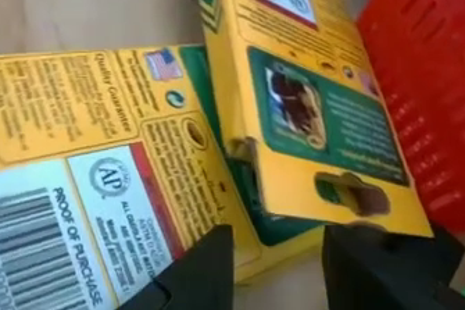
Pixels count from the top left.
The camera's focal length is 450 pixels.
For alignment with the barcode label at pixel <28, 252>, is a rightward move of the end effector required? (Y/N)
N
